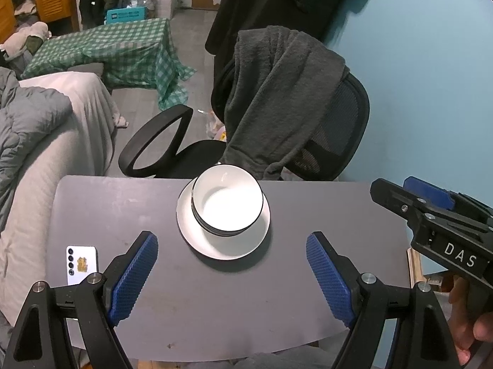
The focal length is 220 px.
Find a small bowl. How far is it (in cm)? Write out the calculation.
Pixel: (227, 198)
Edges: (201, 174), (250, 226)
Span in the image = √((250 - 201)² + (226 - 174)²) = 71 px
Real span ≈ 10.6 cm
Distance = focal length · real span / span in the image = 220 · 10.6 / 71 = 32.8 cm
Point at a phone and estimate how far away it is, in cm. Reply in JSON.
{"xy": [81, 259], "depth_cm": 31.6}
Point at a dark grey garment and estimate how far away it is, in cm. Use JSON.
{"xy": [288, 77], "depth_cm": 47.9}
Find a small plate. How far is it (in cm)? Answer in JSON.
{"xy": [219, 248], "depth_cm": 35.5}
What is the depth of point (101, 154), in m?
1.00
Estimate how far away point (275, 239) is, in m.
0.42
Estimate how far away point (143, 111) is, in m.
1.29
